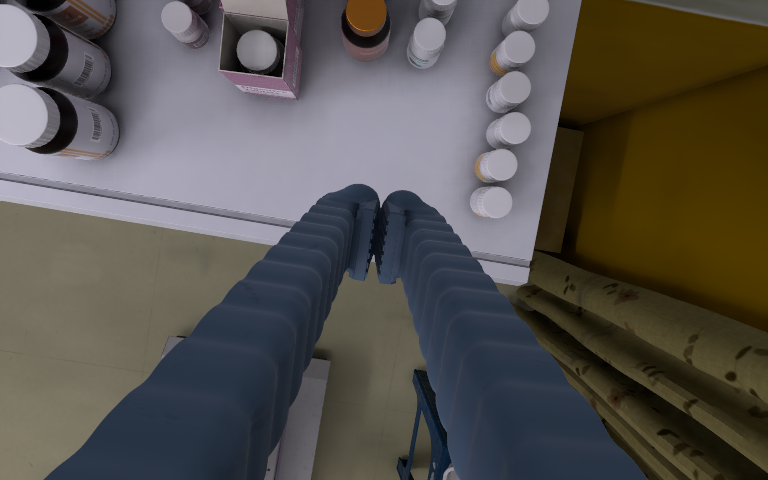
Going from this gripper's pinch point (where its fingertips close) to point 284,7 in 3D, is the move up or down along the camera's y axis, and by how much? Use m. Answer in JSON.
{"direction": "up", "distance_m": 0.179}

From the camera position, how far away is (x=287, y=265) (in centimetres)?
17.0

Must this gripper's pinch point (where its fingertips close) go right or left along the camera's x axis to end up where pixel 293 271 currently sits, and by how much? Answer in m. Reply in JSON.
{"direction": "left", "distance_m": 0.024}

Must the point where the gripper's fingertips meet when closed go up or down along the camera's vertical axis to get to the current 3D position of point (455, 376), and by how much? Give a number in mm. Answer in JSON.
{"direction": "down", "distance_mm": 41}

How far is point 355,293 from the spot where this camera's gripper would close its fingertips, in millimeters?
1457

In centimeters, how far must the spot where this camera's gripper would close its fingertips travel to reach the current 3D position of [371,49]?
25.5

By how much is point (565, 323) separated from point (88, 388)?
148.7 cm

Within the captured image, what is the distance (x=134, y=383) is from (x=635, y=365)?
1.499 metres

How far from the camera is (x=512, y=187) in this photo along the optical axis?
1.827 ft

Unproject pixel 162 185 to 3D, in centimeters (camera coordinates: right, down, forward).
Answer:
(-22.4, -5.5, 54.4)

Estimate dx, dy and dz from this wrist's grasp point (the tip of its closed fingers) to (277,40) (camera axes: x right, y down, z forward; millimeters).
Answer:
(-91, -172, 175)

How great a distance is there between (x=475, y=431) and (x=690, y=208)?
108.4cm

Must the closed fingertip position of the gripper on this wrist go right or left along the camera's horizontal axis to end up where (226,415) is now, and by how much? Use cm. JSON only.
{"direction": "left", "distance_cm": 2.3}

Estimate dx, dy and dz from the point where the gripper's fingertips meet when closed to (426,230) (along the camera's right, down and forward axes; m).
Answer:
(0.023, 0.000, -0.056)

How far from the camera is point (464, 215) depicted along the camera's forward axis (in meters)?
0.558

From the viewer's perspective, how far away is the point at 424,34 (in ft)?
1.564

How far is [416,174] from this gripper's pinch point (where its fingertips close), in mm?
260

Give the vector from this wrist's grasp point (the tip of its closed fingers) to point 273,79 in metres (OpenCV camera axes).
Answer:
(-0.088, -0.129, 0.147)

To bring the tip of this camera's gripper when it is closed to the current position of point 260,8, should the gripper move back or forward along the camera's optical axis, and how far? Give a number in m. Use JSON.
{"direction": "forward", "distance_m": 0.126}

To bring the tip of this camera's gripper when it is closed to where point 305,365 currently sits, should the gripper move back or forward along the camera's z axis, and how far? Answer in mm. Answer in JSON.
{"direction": "back", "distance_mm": 139}
